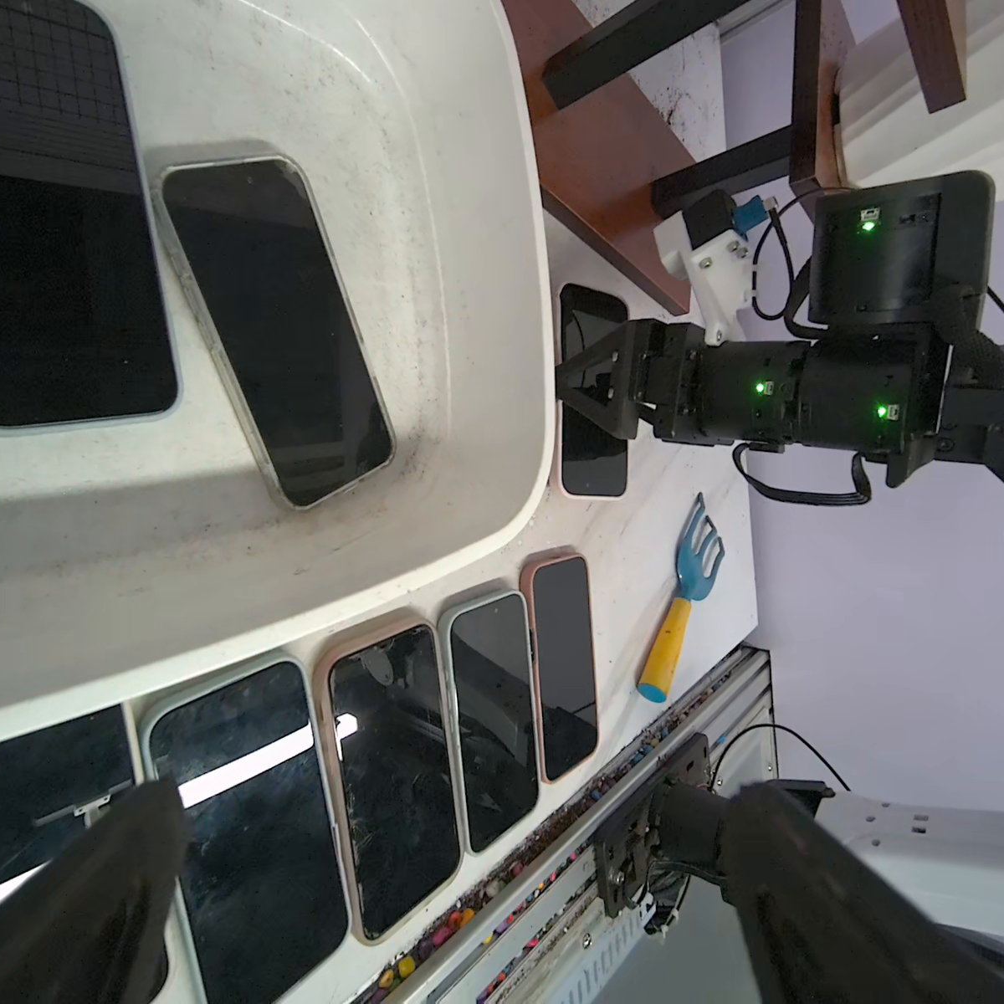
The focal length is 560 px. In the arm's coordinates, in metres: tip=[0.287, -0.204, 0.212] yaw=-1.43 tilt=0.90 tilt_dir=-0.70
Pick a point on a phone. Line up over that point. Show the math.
Phone: at (555, 587)
Where the gripper would land: (147, 656)
Offset right in the picture ≈ 0.274 m
Offset up in the picture ≈ 0.012 m
Picture right, in the arm's axes = (cos(yaw), sin(yaw)) = (cos(-1.43), sin(-1.43)) = (0.140, -0.990)
Picture up, in the arm's axes = (-sin(yaw), cos(yaw)) = (0.990, 0.140)
Move = offset right × picture right + offset up × picture up = 0.274 × (0.140, -0.990) + 0.012 × (0.990, 0.140) = (0.050, -0.270) m
Target = tip + move = (0.287, -0.204) + (0.050, -0.270) = (0.337, -0.474) m
Distance to move = √(0.050² + (-0.270)²) = 0.275 m
Lined up already (within 0.02 m)? 0.275 ≥ 0.02, so no
